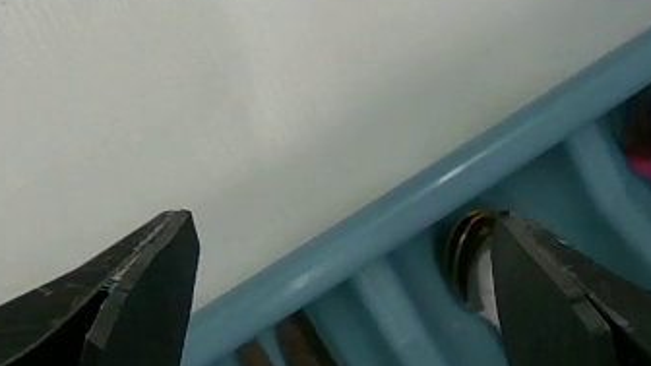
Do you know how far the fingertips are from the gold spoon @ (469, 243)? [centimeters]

23.5 cm from the fingertips.

